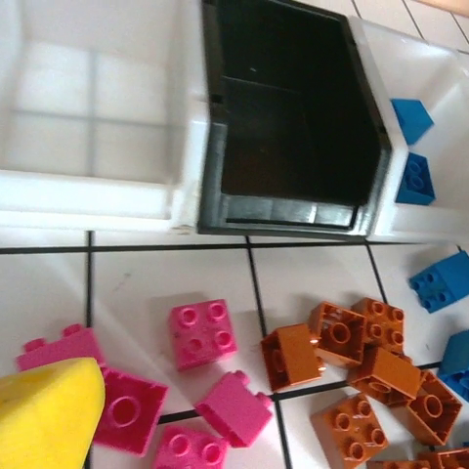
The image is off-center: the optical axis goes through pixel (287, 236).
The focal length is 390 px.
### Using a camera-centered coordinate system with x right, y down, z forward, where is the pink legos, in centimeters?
[-4.6, 5.3, 21.0]

